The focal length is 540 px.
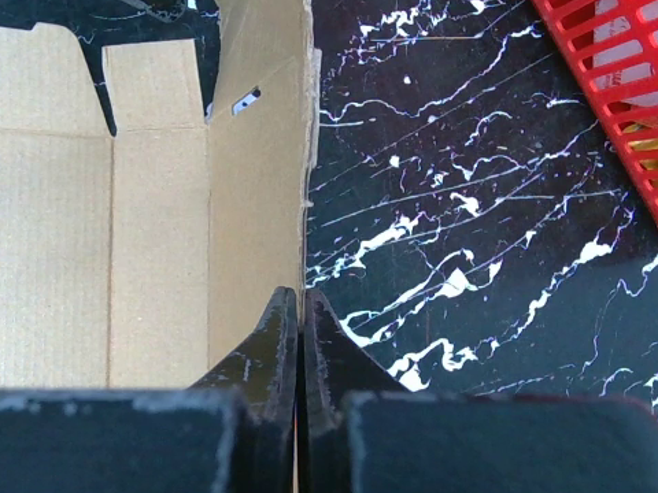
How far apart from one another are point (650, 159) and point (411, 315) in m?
0.180

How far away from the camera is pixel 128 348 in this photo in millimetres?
247

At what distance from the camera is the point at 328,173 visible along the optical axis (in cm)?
29.1

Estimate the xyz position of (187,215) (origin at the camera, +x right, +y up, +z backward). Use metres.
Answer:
(-0.069, 0.015, -0.257)

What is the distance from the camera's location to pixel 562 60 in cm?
35.3

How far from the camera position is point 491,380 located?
0.325 meters

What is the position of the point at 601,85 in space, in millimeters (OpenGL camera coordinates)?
(169, 100, -336)

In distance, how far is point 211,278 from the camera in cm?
24.9

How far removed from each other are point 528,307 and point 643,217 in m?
0.117

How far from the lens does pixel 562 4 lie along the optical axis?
1.046 ft

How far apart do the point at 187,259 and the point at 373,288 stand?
0.338ft

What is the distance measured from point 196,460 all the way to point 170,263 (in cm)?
23.3

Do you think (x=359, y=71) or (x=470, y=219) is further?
(x=470, y=219)

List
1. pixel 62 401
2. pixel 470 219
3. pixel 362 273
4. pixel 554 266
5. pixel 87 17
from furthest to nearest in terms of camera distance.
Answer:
pixel 554 266
pixel 470 219
pixel 362 273
pixel 87 17
pixel 62 401

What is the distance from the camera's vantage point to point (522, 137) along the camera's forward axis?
0.339 metres

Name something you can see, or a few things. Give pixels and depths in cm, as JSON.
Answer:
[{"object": "paper box", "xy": [17, 203], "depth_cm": 23.4}]

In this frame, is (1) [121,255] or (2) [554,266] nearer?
(1) [121,255]

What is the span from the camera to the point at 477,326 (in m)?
0.322
